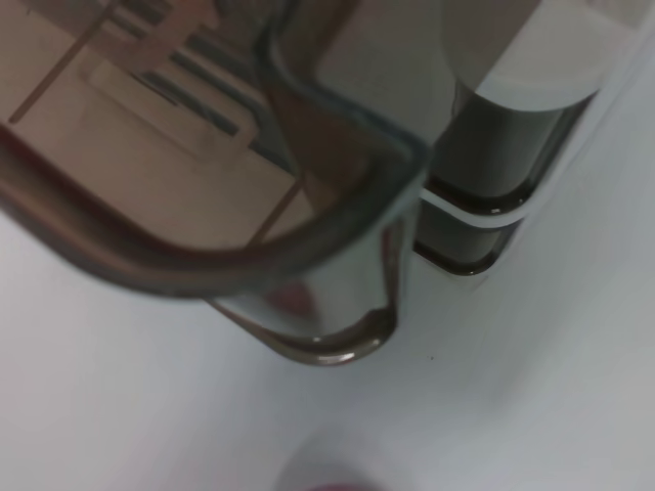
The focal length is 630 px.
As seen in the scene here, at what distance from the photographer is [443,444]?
31.5cm

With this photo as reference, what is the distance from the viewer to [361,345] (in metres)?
0.322

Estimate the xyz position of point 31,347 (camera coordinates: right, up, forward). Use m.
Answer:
(-0.145, -0.056, 0.332)

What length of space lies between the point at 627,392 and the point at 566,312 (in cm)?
4.7

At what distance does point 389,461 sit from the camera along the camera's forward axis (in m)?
0.316

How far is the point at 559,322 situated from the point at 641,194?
76mm

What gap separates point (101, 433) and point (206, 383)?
2.31 inches

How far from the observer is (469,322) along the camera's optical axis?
1.049 feet

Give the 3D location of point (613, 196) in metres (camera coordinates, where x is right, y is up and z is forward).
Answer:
(0.152, 0.021, 0.321)

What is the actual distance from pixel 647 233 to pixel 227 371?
221 mm

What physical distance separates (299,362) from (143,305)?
0.086 meters

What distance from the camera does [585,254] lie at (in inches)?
12.57

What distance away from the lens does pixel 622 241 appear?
12.55 inches

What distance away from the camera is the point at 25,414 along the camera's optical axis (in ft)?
1.079

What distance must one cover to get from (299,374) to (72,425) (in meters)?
0.119

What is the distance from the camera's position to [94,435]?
0.326 m

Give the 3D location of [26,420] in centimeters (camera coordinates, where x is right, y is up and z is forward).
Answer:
(-14.6, -9.3, 32.9)

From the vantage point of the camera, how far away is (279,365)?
32.4 centimetres
